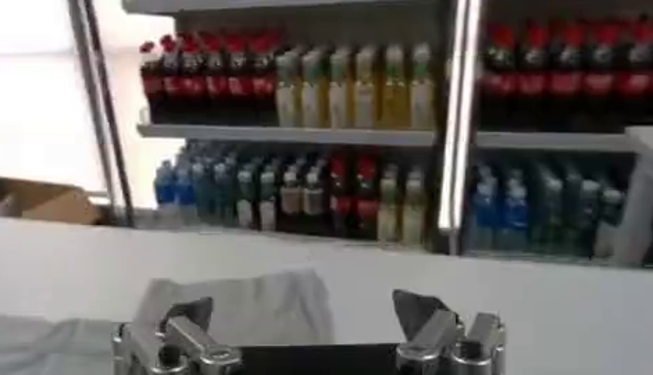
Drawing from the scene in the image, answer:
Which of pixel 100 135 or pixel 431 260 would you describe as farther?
pixel 100 135

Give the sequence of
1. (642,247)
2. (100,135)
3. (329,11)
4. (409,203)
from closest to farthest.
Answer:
1. (642,247)
2. (409,203)
3. (329,11)
4. (100,135)

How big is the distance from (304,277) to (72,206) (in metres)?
2.022

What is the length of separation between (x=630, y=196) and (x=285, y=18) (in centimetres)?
109.4

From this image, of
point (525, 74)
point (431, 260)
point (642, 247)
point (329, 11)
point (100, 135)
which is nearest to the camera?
point (431, 260)

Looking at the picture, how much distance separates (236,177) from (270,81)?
32.1 cm

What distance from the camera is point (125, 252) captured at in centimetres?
53.0

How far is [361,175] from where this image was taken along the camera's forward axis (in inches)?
51.47

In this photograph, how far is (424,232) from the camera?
1.319m

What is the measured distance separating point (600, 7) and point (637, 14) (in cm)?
9.3

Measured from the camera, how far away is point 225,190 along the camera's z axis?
1415 millimetres

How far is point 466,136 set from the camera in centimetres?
110.3

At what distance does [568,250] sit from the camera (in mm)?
1243

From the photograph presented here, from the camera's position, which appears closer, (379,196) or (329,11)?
(379,196)

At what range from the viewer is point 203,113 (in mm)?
1370

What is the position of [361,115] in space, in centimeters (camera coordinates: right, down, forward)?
(9.2, -18.9, 124.7)

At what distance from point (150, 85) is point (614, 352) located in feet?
4.344

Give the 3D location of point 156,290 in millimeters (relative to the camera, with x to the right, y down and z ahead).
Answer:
(-173, 105, 452)

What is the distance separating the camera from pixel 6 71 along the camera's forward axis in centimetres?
220.8

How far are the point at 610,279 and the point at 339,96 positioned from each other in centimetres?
88.4

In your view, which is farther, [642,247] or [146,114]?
[146,114]

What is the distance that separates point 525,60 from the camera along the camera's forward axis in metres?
1.133

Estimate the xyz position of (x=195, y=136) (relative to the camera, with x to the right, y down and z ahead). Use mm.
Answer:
(-393, -150, 1356)
